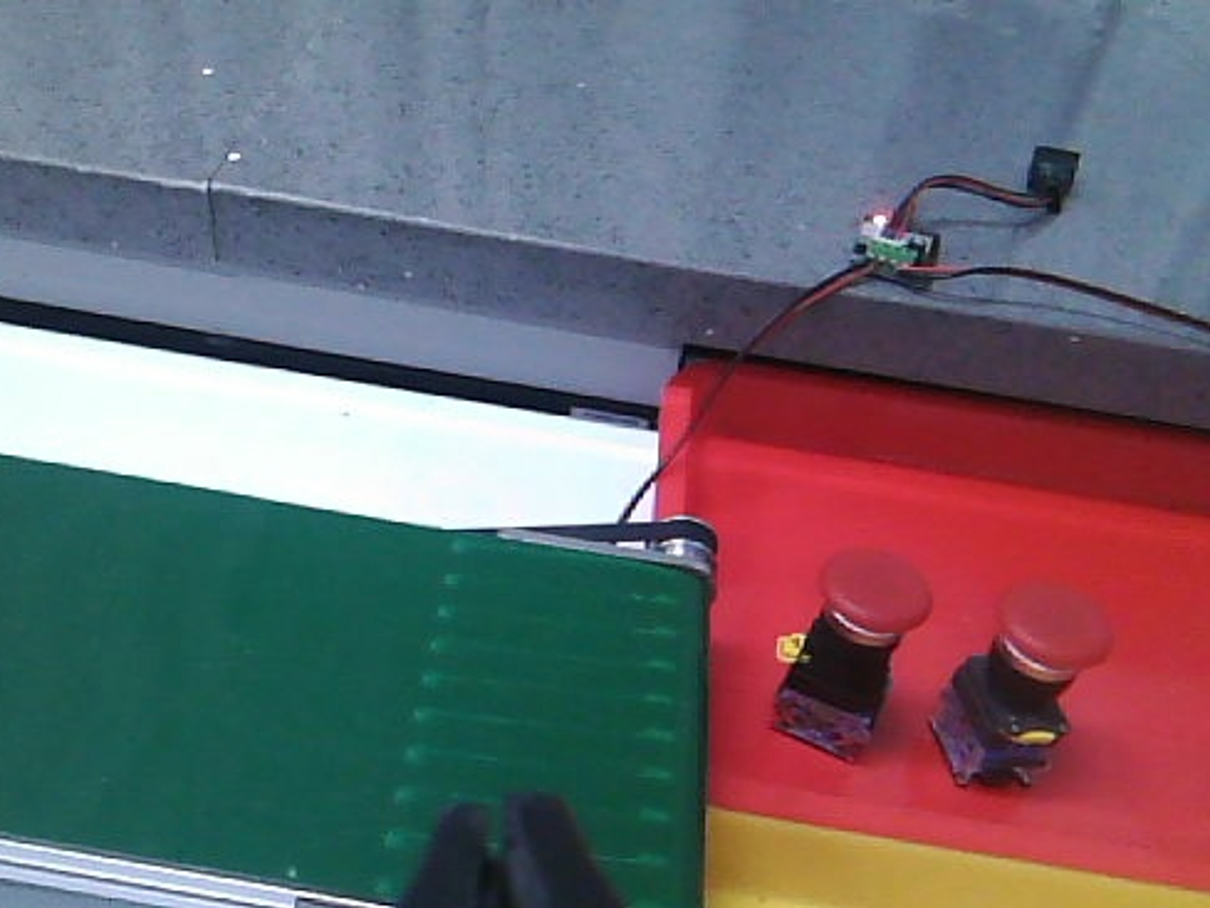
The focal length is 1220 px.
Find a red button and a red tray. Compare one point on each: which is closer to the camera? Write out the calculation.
Red button: pixel (874, 587), depth ≈ 41.7 cm
Red tray: pixel (1166, 790), depth ≈ 46.3 cm
Compare the depths: 41.7 < 46.3
Closer to the camera: red button
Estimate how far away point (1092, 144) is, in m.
0.646
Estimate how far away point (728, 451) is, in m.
0.584
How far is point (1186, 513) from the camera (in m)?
0.575
